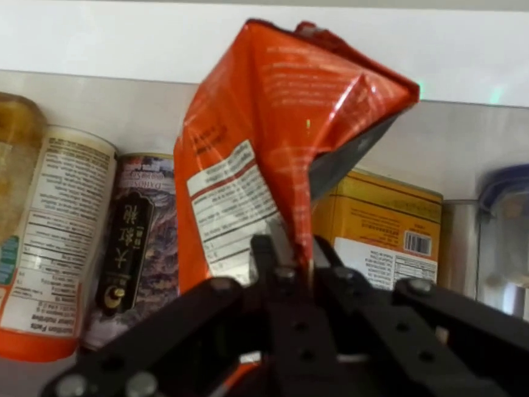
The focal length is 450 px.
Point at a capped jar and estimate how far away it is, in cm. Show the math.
Position in the image: (50, 235)
Endpoints: (14, 235), (99, 261)
Size in pixels = √((99 − 14)² + (261 − 235)²) = 89 px
Physical size ≈ 5.9 cm
Depth = focal length × physical size / size in pixels = 450 × 5.9 / 89 = 29.8 cm
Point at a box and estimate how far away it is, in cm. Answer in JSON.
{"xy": [384, 229], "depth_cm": 25.5}
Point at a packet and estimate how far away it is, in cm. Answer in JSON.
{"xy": [252, 119], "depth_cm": 15.6}
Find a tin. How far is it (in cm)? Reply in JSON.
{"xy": [141, 253], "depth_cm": 30.8}
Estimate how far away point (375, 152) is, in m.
0.23
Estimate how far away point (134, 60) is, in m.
0.21
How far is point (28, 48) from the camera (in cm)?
22.1
